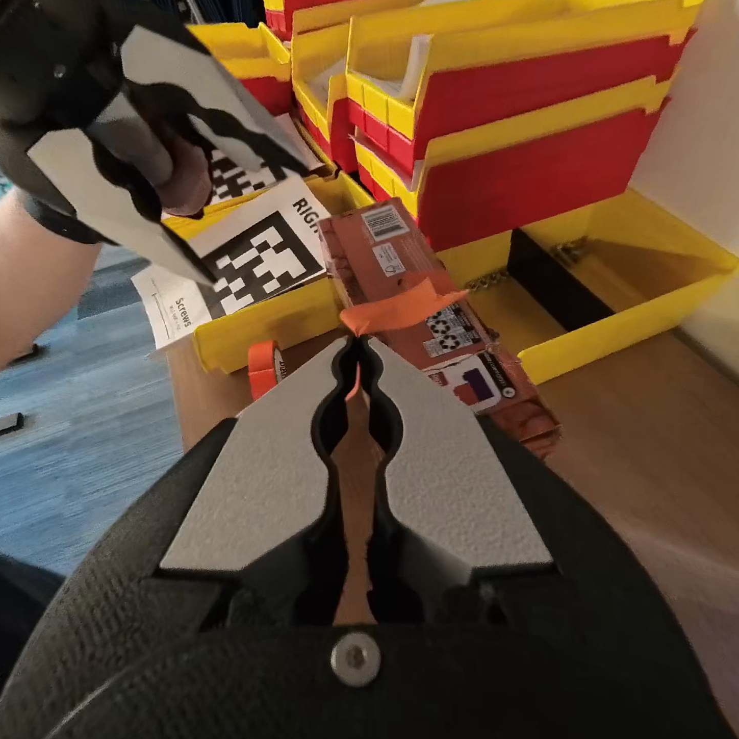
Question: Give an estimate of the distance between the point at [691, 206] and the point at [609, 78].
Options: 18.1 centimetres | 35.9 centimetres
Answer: 18.1 centimetres

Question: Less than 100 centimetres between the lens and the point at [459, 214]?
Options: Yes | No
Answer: Yes

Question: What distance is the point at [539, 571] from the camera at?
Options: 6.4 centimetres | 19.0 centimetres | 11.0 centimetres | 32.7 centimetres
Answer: 6.4 centimetres

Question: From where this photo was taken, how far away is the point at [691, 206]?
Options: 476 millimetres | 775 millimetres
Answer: 476 millimetres

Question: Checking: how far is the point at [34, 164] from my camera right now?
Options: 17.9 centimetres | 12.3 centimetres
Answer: 17.9 centimetres

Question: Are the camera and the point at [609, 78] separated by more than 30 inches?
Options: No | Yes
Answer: No

